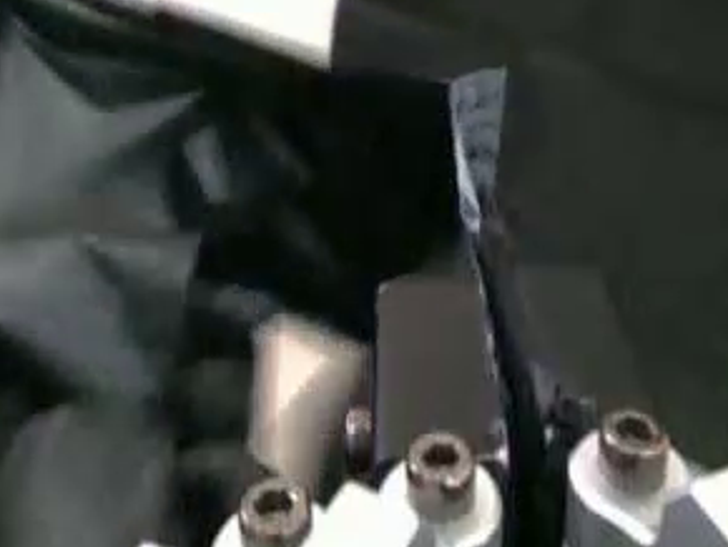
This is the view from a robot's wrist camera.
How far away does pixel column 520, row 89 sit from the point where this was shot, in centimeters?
36.9 cm.
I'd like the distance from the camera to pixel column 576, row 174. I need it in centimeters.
36.2 cm.
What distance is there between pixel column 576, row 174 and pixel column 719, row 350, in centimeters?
8.3 cm.
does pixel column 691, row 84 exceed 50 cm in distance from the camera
No.
